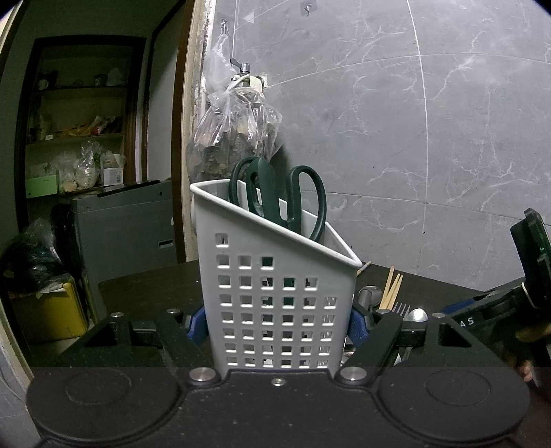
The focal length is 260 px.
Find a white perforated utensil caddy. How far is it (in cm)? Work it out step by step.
Location: (278, 291)
Edges: (201, 279), (355, 276)
Apparent size = sqrt((355 - 201)^2 + (279 - 276)^2) = 154 px
True size ≈ 6.8 cm
Depth = focal length * true size / apparent size = 260 * 6.8 / 154 = 11.5 cm
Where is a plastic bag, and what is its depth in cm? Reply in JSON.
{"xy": [240, 125], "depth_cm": 50.4}
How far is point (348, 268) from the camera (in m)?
0.11
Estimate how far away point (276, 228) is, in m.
0.10
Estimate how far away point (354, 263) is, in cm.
10.6
